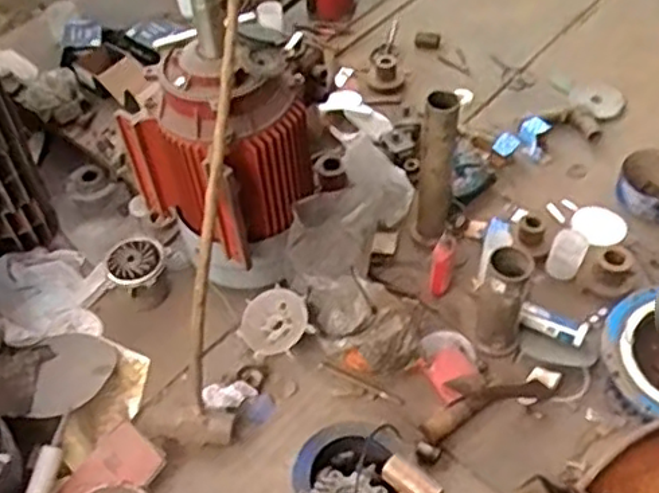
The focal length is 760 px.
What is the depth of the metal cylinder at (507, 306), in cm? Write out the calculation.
Edge pixels: (513, 245), (487, 354)
Physical size ≈ 24.3 cm
Size in pixels = √((513 − 487)² + (354 − 245)²) = 112 px
Distance from the camera = focal length × physical size ÷ size in pixels = 760 × 24.3 ÷ 112 = 164.9 cm
